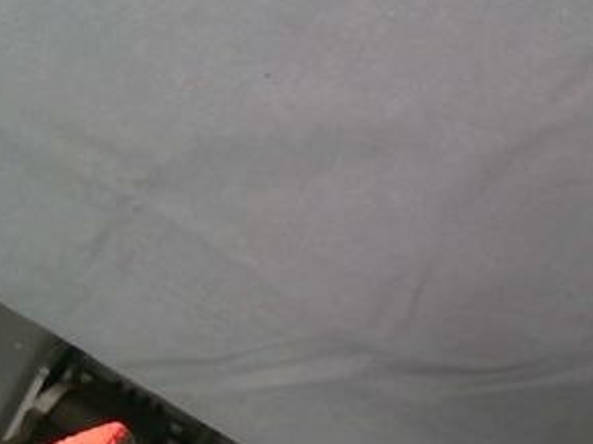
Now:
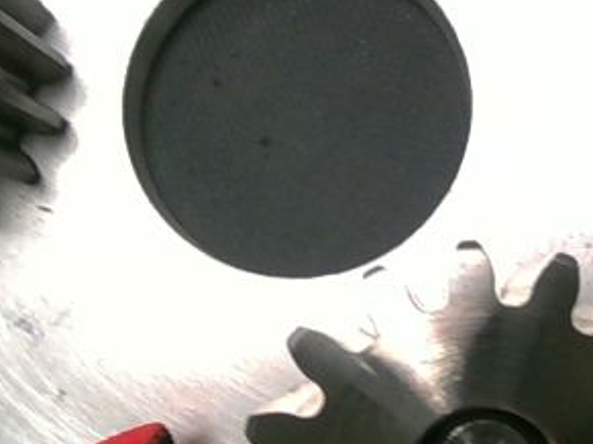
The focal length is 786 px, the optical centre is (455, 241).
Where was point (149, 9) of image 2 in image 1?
out of view
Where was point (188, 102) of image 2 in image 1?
out of view
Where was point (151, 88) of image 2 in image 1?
out of view
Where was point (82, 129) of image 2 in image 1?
out of view
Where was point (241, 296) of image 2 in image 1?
out of view
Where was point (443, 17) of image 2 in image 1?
out of view
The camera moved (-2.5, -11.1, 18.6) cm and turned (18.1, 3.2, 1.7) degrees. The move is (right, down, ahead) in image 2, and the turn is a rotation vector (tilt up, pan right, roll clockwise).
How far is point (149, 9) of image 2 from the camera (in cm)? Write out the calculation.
In image 1: out of view, so can't triangulate
Depth by eye ~ 11.2 cm
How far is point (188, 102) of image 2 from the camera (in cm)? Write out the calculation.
In image 1: out of view, so can't triangulate
Depth by eye ~ 11.7 cm
